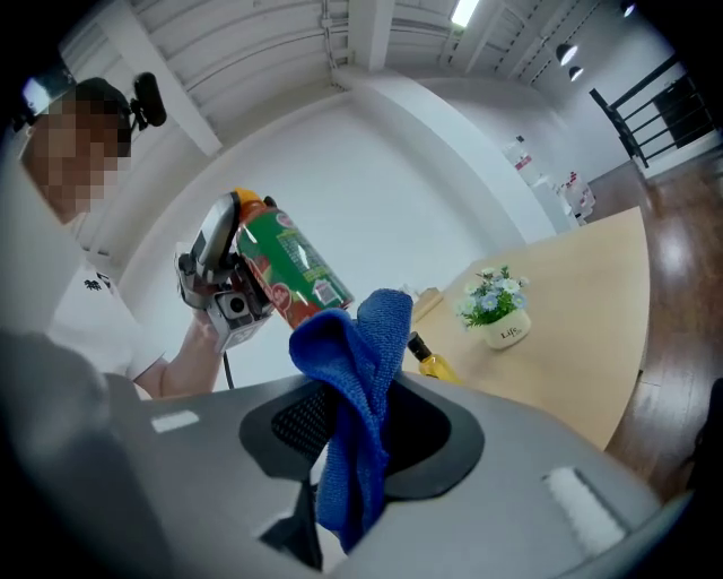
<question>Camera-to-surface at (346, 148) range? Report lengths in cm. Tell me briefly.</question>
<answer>Depth: 110.6 centimetres.</answer>
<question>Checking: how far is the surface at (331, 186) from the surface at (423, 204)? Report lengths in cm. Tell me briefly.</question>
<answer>Best guess: 65.7 centimetres.</answer>
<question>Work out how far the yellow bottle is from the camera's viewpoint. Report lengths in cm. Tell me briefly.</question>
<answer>Roughly 30.3 centimetres from the viewpoint.</answer>
